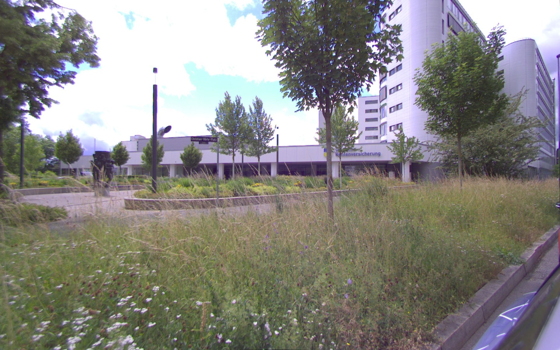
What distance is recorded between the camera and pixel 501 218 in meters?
6.67

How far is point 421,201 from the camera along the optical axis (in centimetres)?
735

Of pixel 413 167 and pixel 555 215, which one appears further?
pixel 413 167

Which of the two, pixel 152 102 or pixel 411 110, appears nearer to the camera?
pixel 152 102

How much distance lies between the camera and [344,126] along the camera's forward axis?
2054 cm

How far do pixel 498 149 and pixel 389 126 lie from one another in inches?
1494

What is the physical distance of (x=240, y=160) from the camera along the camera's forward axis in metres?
47.6

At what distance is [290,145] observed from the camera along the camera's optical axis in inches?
1772

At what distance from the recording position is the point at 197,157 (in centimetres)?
4193

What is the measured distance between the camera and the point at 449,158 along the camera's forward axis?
63.1 ft

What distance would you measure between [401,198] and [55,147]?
34998mm

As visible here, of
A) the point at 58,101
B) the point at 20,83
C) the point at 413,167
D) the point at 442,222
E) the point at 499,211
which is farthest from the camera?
the point at 413,167

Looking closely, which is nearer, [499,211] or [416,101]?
[499,211]

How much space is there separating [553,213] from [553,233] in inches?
75.2

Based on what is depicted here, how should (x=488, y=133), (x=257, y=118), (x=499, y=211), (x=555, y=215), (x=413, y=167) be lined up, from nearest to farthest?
(x=499, y=211) → (x=555, y=215) → (x=488, y=133) → (x=257, y=118) → (x=413, y=167)

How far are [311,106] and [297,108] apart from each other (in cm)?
39

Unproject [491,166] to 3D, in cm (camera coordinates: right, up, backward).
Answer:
(1445, 30, -1940)

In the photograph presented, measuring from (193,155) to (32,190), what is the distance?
20.7 m

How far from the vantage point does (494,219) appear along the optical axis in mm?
5740

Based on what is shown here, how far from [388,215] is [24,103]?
11666 mm

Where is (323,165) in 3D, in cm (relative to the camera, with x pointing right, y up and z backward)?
(913, 121, -5613)

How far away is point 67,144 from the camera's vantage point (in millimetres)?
30747

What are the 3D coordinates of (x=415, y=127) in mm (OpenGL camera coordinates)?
(22128, 6739, -45907)
